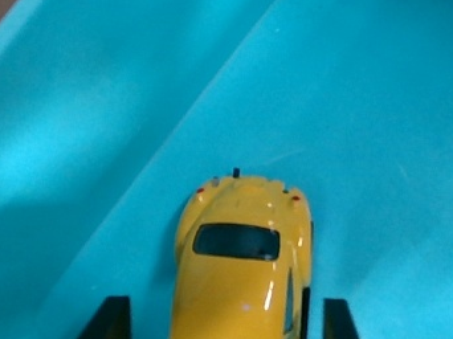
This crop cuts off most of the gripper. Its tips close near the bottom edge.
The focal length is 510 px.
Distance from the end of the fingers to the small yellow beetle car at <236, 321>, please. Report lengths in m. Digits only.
0.017
